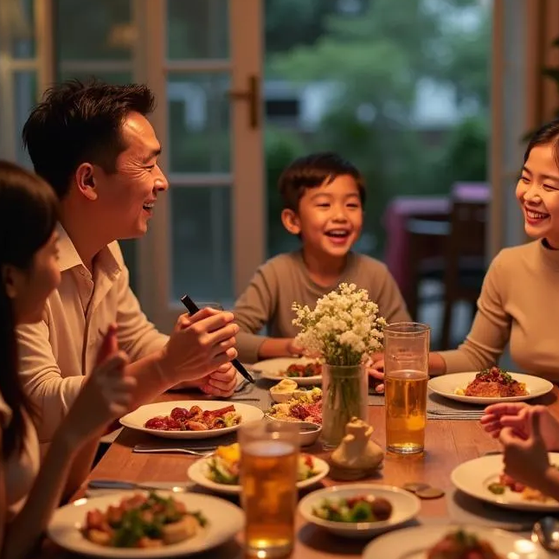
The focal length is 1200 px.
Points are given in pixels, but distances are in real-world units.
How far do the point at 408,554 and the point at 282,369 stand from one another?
3.51ft

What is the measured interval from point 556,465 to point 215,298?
3202 mm

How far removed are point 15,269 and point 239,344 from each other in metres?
1.21

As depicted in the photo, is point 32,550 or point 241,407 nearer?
point 32,550

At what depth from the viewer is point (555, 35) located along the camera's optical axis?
15.0 feet

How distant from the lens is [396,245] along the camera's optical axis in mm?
6338

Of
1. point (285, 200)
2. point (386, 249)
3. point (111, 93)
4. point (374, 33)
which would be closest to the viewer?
point (111, 93)

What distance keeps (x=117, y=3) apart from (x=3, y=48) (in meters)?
0.50

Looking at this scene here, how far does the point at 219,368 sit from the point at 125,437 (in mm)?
240

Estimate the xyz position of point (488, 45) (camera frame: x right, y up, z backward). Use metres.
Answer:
(1.70, 1.91, -9.70)

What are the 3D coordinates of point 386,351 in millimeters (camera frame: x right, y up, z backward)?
(182, -123, -2048)

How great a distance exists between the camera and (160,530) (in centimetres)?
156

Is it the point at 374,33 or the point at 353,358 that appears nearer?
the point at 353,358

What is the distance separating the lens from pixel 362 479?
1875mm

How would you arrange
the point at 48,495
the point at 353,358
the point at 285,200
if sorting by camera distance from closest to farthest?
the point at 48,495, the point at 353,358, the point at 285,200

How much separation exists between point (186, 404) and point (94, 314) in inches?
12.3

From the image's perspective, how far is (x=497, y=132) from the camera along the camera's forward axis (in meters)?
4.77

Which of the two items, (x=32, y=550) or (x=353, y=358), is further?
(x=353, y=358)

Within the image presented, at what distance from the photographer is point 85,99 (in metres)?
2.40

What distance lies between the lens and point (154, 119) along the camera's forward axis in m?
4.79

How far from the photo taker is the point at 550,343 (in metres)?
2.53

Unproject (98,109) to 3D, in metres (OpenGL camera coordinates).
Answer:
(-0.36, 0.34, -2.38)

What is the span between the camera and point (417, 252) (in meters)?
6.05
